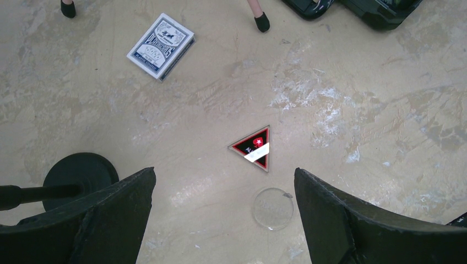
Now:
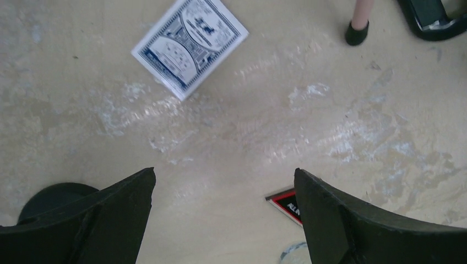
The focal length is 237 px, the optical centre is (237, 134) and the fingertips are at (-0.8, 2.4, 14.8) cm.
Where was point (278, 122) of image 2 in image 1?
[226, 88]
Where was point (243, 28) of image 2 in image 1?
[190, 31]
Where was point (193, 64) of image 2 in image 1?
[162, 55]
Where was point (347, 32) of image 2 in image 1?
[257, 24]
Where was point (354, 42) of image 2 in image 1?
[264, 29]
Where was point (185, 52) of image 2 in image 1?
[157, 50]
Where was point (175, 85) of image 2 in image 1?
[153, 69]
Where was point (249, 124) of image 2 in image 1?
[206, 92]
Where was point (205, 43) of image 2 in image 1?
[169, 43]
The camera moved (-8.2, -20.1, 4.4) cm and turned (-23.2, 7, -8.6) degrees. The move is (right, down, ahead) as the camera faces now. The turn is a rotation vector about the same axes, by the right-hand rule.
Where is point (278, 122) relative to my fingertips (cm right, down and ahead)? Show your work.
Match in image 1: (226, 88)
Lens distortion: small
Without the rotation = (226, 88) rotated by (23.2, -7, 8.6) degrees = (208, -32)
Shift in y = -32 - 122 = -154 px
Pixels from centre = -32 - 134 = -166 px
Depth = (focal length · move down - pixels from centre · move ahead) / shift = (237 · (-20.1) - (-166) · 4.4) / (-154) = (-4763.7 - (-730.4)) / (-154) = -4033.3 / (-154) = 26.2 cm
Right of the camera = (x - centre x) · depth / focal length = (278 - 237) · 26.2 / 237 = 4.5 cm
Down from the camera = (y - centre y) · depth / focal length = (122 - 134) · 26.2 / 237 = -1.3 cm
From the fingertips = (right, down, depth) - fingertips = (4.5, -1.3, 26.2) - (-0.8, 2.4, 14.8) = (5.3, -3.7, 11.4) cm
Would closing now pinch that exact spot? no
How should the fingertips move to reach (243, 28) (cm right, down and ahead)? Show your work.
Match in image 1: (190, 31)
Lens distortion: small
Without the rotation = (190, 31) rotated by (23.2, -7, 8.6) degrees = (168, -137)
Shift in y = -137 - 28 = -165 px
Pixels from centre = -137 - 134 = -271 px
Depth = (focal length · move down - pixels from centre · move ahead) / shift = (237 · (-20.1) - (-271) · 4.4) / (-165) = (-4763.7 - (-1192.4)) / (-165) = -3571.3 / (-165) = 21.6 cm
Right of the camera = (x - centre x) · depth / focal length = (243 - 237) · 21.6 / 237 = 0.5 cm
Down from the camera = (y - centre y) · depth / focal length = (28 - 134) · 21.6 / 237 = -9.7 cm
From the fingertips = (right, down, depth) - fingertips = (0.5, -9.7, 21.6) - (-0.8, 2.4, 14.8) = (1.3, -12.1, 6.8) cm
Would closing now pinch that exact spot? no
